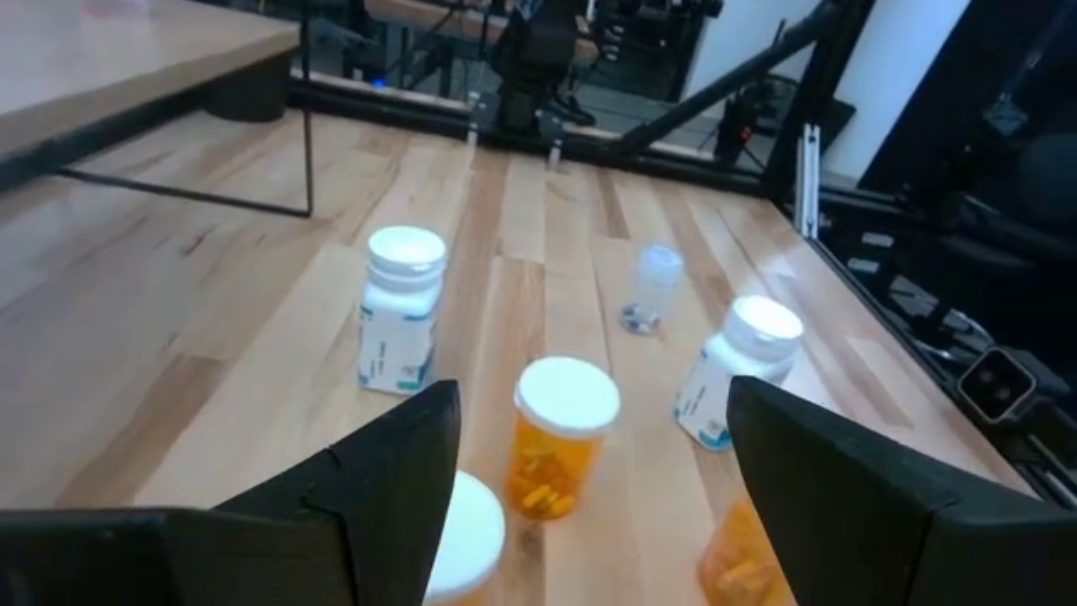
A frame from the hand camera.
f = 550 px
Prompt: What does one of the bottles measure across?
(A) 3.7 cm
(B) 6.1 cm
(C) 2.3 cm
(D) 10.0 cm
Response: (A) 3.7 cm

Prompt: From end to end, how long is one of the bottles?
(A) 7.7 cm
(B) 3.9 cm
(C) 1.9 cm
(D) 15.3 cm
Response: (A) 7.7 cm

